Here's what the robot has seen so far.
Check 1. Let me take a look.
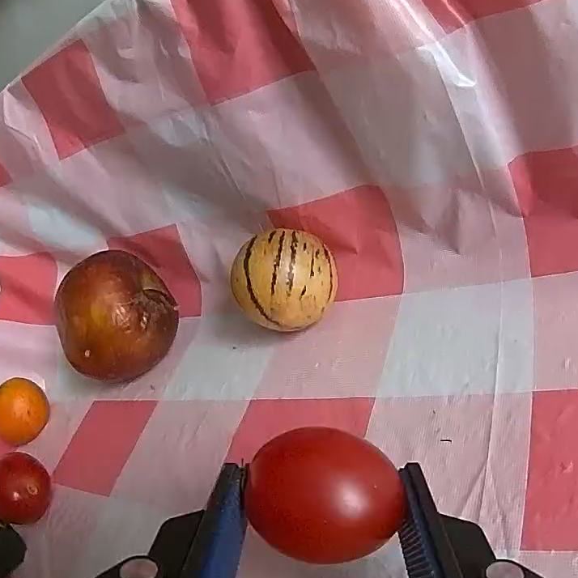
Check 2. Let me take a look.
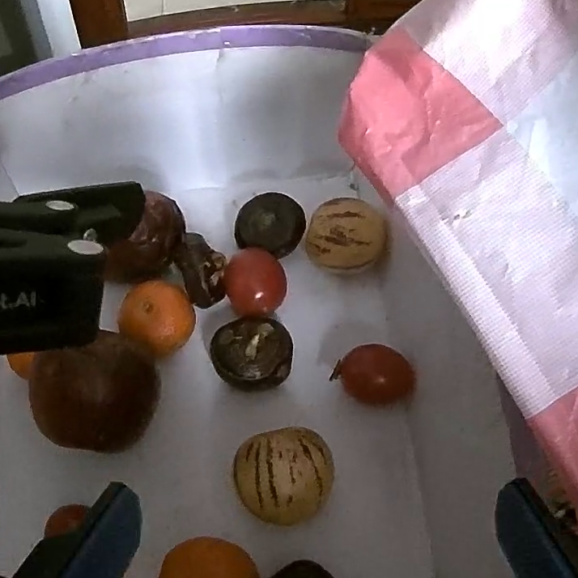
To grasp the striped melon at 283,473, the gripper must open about 4.8 centimetres.
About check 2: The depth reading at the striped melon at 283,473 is 22.5 centimetres.
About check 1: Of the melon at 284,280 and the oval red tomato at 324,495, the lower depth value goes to the oval red tomato.
